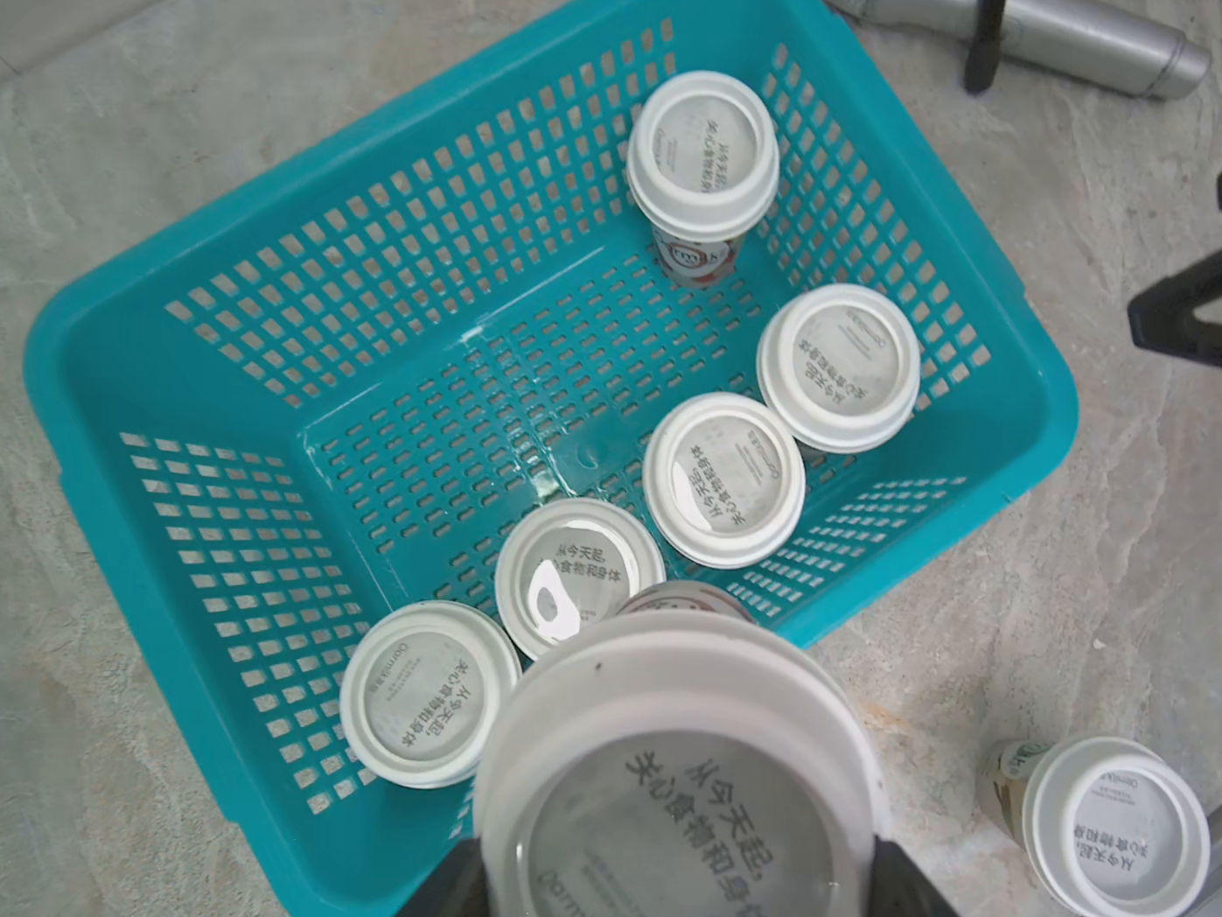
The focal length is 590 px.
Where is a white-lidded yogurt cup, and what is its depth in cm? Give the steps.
Pixel: (677, 760)
Endpoints: (474, 817), (883, 817)
Size in the image = 883 - 474 = 409 px
Physical size ≈ 6.0 cm
Distance from the camera = focal length × physical size / size in the image = 590 × 6.0 / 409 = 8.7 cm
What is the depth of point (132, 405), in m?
0.24
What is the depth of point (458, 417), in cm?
32.3
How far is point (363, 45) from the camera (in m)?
0.35
